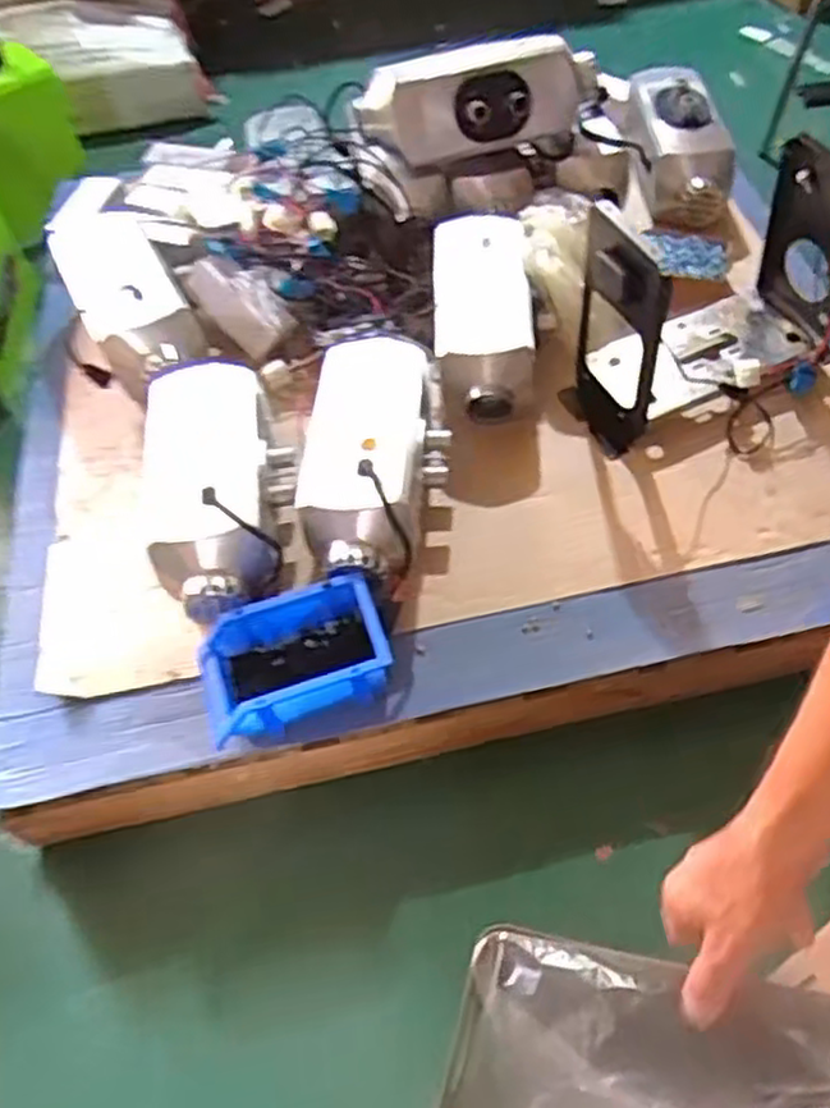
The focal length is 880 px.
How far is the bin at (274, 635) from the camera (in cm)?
87.5
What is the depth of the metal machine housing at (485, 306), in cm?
114.3
